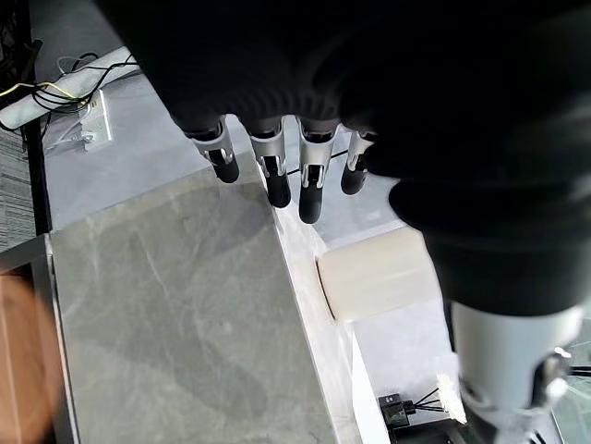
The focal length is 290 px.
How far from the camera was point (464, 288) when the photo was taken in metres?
0.08

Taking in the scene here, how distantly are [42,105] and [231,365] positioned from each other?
964mm

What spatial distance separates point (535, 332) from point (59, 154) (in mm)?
1024

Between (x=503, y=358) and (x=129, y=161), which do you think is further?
(x=129, y=161)

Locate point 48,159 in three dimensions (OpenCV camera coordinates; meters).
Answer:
(-0.683, -0.214, 0.772)

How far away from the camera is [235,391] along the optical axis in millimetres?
170

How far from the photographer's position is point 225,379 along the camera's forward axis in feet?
0.57

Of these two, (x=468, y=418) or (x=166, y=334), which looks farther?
(x=166, y=334)

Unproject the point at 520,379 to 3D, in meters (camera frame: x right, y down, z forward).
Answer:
(0.069, 0.044, 0.090)

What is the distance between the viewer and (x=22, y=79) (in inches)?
27.70

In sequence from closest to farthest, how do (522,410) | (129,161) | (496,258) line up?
1. (496,258)
2. (522,410)
3. (129,161)

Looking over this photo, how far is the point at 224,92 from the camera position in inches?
2.52

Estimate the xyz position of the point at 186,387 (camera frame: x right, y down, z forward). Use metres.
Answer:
(-0.071, 0.091, 0.177)

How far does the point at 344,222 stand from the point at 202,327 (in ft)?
1.64

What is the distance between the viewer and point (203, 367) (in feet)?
0.58

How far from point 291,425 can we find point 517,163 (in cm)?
16.7

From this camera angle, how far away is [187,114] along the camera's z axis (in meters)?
0.08

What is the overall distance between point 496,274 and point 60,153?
1.01 m

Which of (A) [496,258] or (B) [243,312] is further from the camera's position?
(B) [243,312]

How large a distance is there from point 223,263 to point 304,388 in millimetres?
89

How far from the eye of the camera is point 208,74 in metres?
0.06

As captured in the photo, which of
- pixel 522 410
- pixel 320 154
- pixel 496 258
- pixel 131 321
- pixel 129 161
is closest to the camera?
pixel 496 258

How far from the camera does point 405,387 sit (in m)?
0.59
